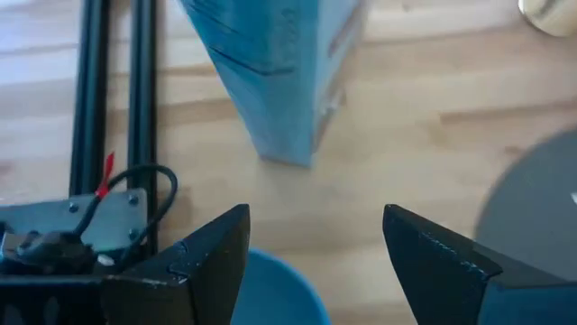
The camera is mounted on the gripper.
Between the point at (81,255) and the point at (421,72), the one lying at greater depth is the point at (421,72).
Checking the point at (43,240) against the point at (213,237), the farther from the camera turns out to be the point at (43,240).
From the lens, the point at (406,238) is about 3.5 inches away.
